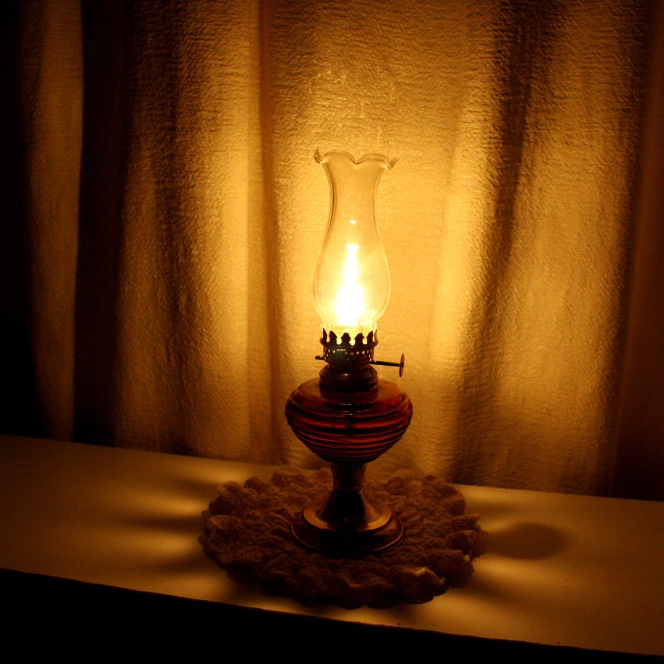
How much length does the oil lamp have?
Answer:
314 mm
Give an estimate of the overall length of the crocheted doily.
Answer:
213 mm
Determine the physical width of the oil lamp.
Answer:
85 mm
The wick adjuster knob: how long?
Answer:
71 mm
Okay, and how long is the lamp pedestal base at (349, 460)?
Answer:
141 mm
